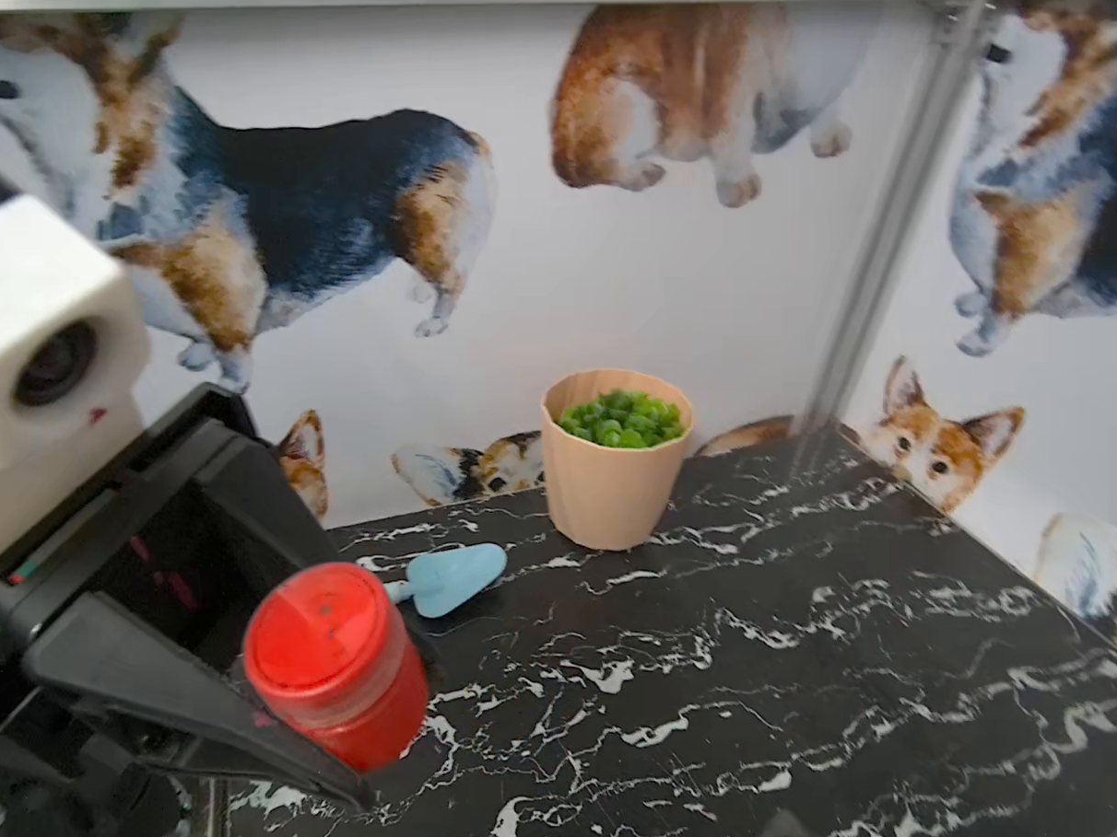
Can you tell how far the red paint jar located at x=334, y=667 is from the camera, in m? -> 0.124 m
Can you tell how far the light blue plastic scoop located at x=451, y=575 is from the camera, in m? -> 0.546 m
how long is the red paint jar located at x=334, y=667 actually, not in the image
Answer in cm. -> 4.5 cm
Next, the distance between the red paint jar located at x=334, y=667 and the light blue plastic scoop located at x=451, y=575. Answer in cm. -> 42.3 cm
